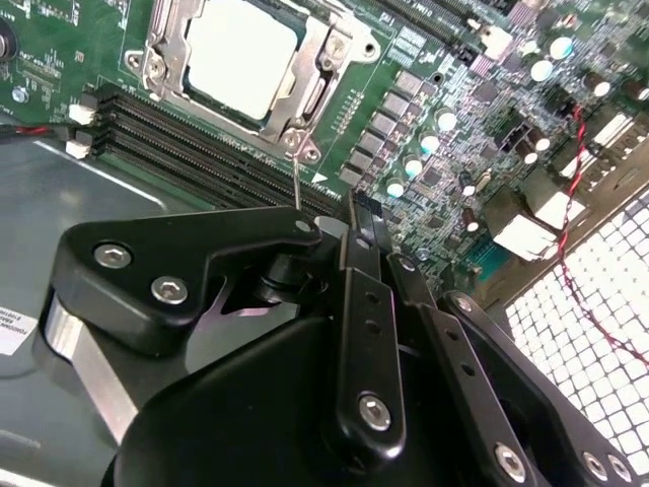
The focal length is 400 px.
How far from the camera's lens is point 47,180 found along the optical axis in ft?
0.650

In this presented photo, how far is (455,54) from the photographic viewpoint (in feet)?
0.526

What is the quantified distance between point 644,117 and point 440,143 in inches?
3.17

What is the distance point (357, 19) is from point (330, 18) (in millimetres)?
11

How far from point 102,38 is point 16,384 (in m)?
0.150

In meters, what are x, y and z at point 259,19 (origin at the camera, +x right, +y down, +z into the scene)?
(-0.026, -0.090, 0.162)

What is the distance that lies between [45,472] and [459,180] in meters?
0.195

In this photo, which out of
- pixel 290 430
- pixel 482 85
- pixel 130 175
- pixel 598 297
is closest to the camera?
pixel 290 430

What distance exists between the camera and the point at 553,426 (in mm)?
85

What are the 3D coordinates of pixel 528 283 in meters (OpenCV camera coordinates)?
(0.097, 0.020, 0.188)

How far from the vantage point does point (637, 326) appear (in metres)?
0.133

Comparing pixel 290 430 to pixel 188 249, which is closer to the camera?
pixel 290 430

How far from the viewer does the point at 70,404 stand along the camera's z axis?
0.136 meters

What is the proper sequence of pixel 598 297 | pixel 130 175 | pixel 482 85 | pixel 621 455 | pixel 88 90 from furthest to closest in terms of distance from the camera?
pixel 130 175, pixel 88 90, pixel 482 85, pixel 598 297, pixel 621 455

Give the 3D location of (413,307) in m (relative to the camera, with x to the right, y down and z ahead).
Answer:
(0.023, 0.017, 0.102)

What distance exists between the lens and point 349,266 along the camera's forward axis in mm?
106

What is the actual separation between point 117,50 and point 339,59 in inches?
4.10

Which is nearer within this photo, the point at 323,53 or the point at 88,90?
the point at 323,53

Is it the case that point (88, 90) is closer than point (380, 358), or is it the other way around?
point (380, 358)

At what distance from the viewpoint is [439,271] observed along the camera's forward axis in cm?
23.5

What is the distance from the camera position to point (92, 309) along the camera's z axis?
70 mm

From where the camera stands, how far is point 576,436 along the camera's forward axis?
82 millimetres

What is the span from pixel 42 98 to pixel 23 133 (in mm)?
37
